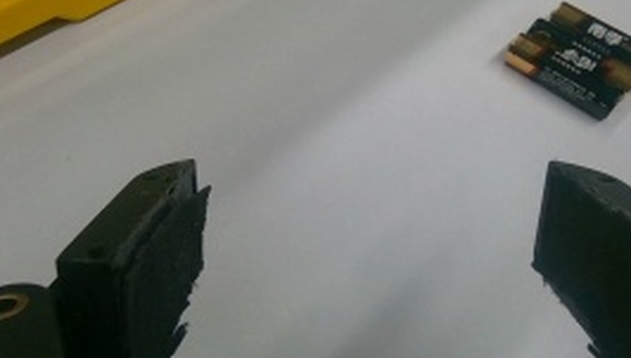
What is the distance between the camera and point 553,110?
0.714ft

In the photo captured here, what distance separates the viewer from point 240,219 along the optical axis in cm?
19.0

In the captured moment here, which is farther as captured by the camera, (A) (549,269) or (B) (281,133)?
(B) (281,133)

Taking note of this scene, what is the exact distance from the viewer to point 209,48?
0.233 meters

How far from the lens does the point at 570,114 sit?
0.216 metres

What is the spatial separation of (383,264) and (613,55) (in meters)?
0.136

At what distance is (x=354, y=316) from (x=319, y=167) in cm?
5.9

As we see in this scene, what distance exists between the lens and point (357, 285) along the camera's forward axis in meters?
0.177

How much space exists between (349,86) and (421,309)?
0.326ft

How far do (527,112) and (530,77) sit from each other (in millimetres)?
16

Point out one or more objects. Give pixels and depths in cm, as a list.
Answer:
- batteries (584,58): 21.4 cm

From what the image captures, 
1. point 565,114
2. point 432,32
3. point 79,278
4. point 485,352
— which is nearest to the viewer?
point 79,278

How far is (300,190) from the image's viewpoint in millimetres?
196

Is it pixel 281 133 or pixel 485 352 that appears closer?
pixel 485 352

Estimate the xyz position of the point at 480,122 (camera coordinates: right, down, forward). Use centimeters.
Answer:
(6.9, -2.4, 21.4)

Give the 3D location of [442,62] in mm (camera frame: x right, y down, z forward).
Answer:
(58, -53, 230)

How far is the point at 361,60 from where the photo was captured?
9.09 inches

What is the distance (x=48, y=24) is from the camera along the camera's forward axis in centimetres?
23.9
